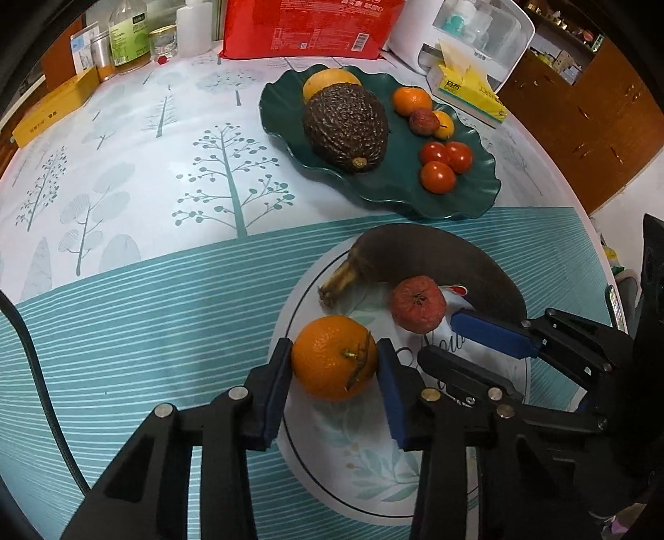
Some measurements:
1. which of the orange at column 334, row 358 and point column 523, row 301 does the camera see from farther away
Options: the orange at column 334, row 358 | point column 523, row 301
point column 523, row 301
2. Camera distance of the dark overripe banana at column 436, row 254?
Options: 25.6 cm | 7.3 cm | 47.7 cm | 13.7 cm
13.7 cm
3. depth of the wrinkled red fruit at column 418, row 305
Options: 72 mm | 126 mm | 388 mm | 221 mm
126 mm
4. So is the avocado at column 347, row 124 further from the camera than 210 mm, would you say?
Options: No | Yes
No
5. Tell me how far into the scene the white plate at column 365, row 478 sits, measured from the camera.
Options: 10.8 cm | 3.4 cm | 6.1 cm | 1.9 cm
10.8 cm
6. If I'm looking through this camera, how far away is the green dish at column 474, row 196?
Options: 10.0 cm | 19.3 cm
19.3 cm
